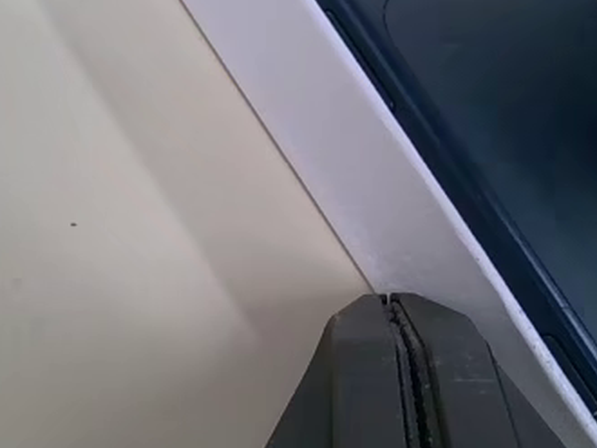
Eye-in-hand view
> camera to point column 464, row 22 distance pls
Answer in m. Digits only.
0.113
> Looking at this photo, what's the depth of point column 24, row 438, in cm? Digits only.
8.1
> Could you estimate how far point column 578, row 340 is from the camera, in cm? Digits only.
9.3
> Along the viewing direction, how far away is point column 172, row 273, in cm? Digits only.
9.9
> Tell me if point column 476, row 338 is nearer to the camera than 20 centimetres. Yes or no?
Yes.
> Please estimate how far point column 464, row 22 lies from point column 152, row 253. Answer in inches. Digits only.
2.4
